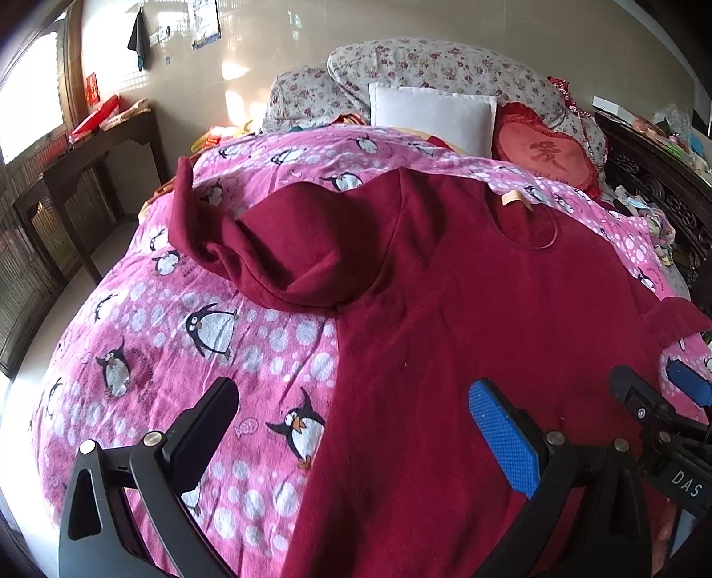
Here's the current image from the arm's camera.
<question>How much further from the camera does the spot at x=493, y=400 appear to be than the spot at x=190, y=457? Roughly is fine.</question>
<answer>0.02 m</answer>
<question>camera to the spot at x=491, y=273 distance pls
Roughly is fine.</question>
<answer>0.24 m</answer>
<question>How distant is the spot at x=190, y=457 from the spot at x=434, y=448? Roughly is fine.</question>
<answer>0.17 m</answer>
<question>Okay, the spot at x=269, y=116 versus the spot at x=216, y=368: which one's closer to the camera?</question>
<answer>the spot at x=216, y=368</answer>
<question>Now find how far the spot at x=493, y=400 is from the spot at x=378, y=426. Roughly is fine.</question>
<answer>0.12 m</answer>
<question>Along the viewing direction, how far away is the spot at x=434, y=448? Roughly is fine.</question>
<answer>0.17 m</answer>
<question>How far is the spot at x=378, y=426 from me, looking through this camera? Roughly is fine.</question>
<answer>0.19 m</answer>
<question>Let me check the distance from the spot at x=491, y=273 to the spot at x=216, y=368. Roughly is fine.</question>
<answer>0.28 m</answer>
